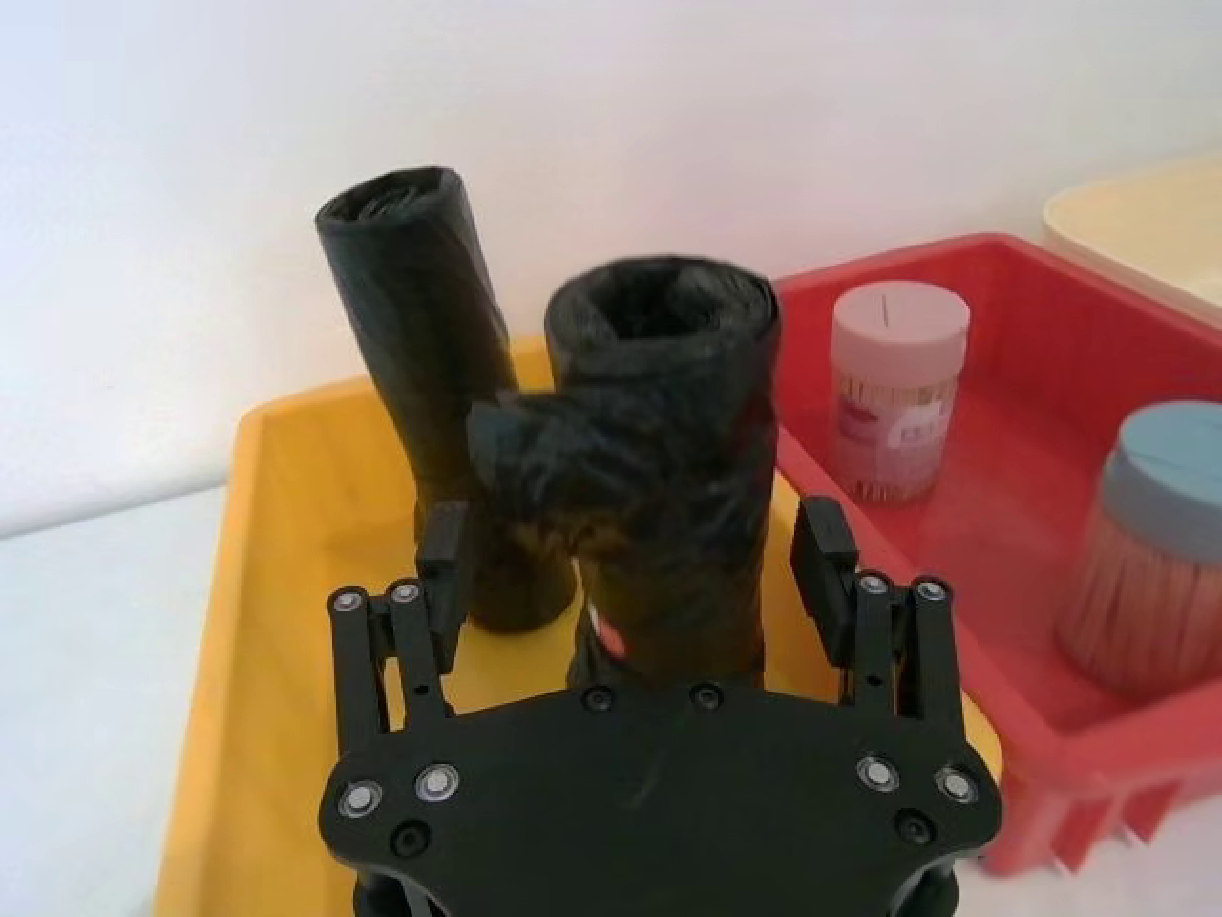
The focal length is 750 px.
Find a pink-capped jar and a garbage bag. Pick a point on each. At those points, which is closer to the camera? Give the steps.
Pink-capped jar: at (898, 329), depth ~ 28.8 cm
Garbage bag: at (401, 243), depth ~ 19.6 cm
Compare the depths: 19.6 < 28.8
Answer: garbage bag
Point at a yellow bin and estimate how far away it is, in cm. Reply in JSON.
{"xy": [319, 486], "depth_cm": 34.5}
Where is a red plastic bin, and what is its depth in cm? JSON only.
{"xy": [1072, 352], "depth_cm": 34.6}
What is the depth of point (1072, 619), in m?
0.253
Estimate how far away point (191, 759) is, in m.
0.181
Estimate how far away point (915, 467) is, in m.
0.318
